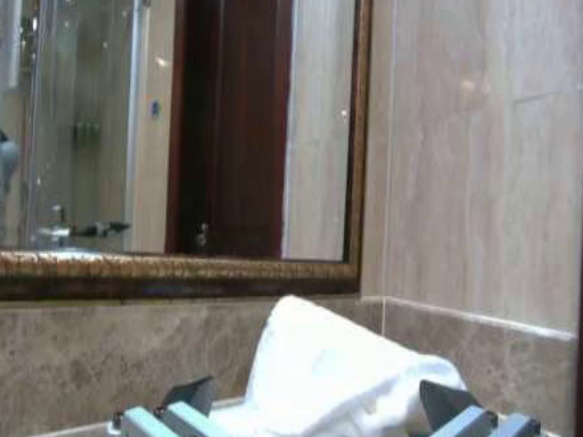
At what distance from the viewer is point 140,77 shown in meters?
2.159

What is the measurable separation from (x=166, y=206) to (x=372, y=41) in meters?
1.106

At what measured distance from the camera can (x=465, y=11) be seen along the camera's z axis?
846 mm

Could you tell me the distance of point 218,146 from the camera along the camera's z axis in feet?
5.742

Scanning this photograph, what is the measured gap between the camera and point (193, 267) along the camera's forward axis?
643 mm

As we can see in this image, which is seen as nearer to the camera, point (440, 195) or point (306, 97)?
point (440, 195)

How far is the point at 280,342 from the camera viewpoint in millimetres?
617

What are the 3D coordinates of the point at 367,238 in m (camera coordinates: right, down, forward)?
(0.160, 0.032, 0.914)

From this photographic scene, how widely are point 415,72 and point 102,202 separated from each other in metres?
1.860

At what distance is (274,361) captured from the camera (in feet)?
1.969

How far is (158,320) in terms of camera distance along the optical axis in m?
0.621

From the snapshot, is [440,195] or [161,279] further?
[440,195]

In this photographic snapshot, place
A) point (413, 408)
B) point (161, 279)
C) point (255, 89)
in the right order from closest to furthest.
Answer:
point (413, 408) < point (161, 279) < point (255, 89)

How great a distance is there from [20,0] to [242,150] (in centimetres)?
130.4

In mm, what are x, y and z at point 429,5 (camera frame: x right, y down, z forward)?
(286, -329, 909)

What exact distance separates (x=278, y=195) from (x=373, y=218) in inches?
14.15

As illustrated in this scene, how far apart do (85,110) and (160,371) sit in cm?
198.0

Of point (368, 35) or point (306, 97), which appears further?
point (306, 97)

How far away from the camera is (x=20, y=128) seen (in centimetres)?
211.7

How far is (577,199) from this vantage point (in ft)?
2.181

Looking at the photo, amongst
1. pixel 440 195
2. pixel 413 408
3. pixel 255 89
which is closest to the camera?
pixel 413 408

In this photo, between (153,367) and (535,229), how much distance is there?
624 millimetres

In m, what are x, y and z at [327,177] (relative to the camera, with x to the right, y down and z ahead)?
(0.089, -0.076, 1.074)
